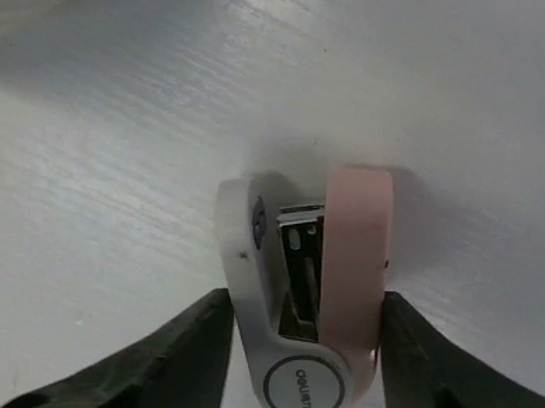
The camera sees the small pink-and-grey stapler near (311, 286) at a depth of 13.4 centimetres.
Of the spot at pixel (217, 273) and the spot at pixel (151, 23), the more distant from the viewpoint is the spot at pixel (217, 273).
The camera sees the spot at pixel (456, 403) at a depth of 7.0 centimetres.
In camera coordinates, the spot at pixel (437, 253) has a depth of 14.9 centimetres.
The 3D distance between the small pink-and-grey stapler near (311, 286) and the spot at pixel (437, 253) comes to 3.9 centimetres.
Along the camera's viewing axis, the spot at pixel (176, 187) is 15.3 centimetres out.
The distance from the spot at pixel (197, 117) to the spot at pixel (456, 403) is 10.0 centimetres.
